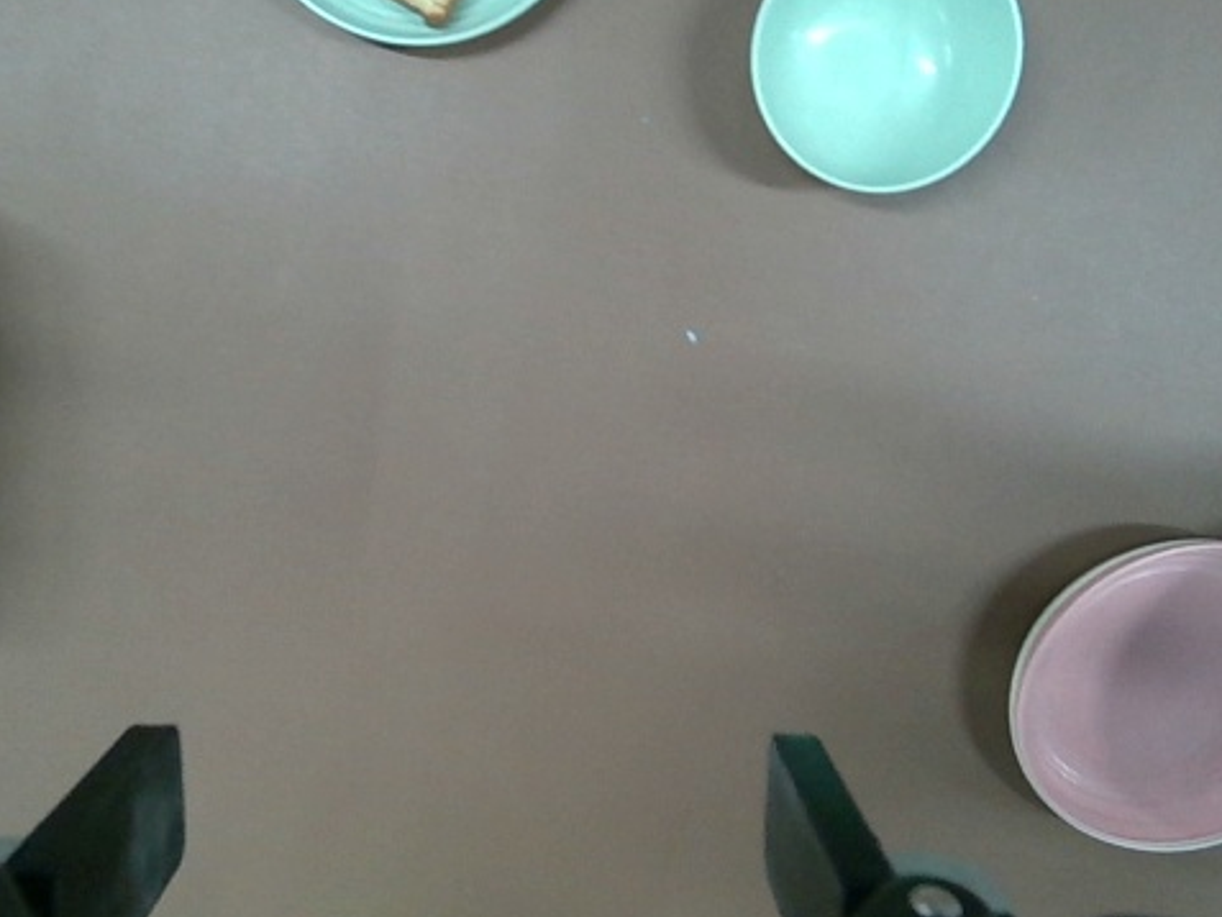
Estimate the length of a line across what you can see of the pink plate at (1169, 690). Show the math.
Real size ≈ 19.0 cm
Edges: (1127, 845), (1202, 539)
Apparent size = sqrt((1202 - 1127)^2 + (845 - 539)^2) = 315 px
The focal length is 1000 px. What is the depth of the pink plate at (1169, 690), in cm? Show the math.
Depth = focal length * real size / apparent size = 1000 * 19.0 / 315 = 60.3 cm
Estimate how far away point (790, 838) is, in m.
0.135
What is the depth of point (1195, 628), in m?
0.580
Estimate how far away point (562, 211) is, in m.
0.572
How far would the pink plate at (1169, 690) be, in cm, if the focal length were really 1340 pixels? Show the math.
Depth = focal length * real size / apparent size = 1340 * 19.0 / 315 = 80.8 cm
